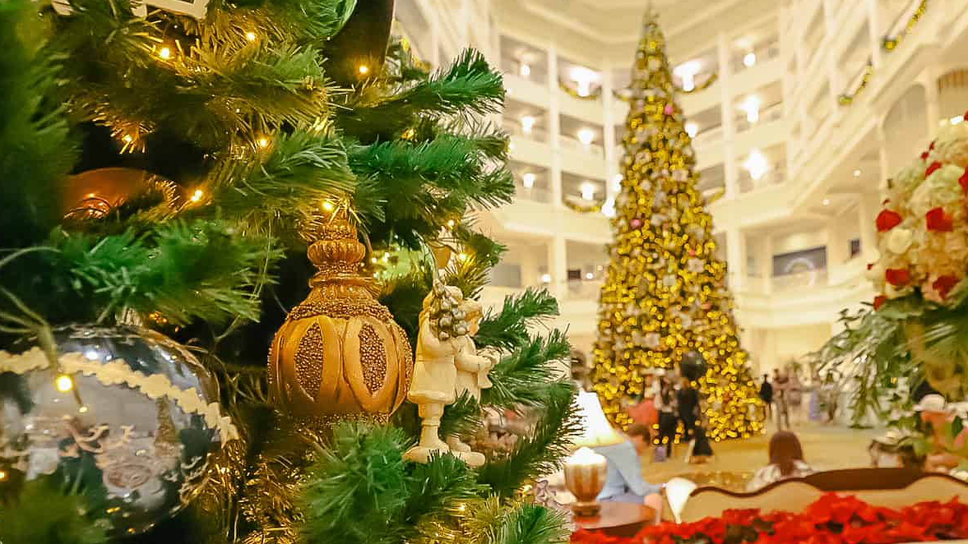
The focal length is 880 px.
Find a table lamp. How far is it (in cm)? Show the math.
Pixel: (585, 457)
Edge pixels: (582, 516), (595, 394)
Apparent span = sqrt((595 - 582)^2 + (516 - 394)^2) = 123 px
True span ≈ 56.4 cm
Distance from the camera = focal length * true span / apparent span = 880 * 56.4 / 123 = 403.5 cm
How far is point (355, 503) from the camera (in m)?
0.951
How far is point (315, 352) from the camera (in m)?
1.218
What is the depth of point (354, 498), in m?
0.950
